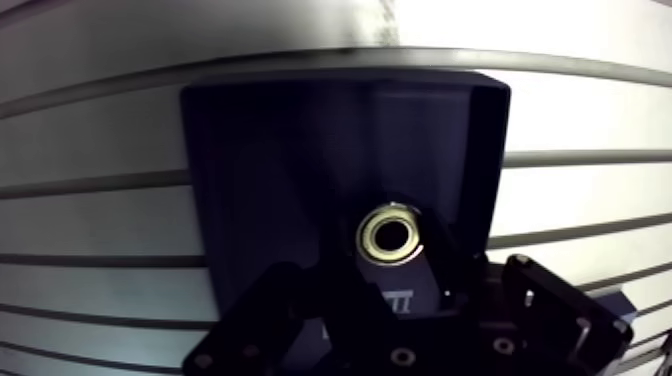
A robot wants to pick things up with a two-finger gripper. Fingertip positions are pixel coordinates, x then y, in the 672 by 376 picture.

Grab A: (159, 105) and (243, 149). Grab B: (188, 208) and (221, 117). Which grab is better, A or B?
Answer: A

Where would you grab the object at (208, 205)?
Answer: [[169, 149], [240, 183]]

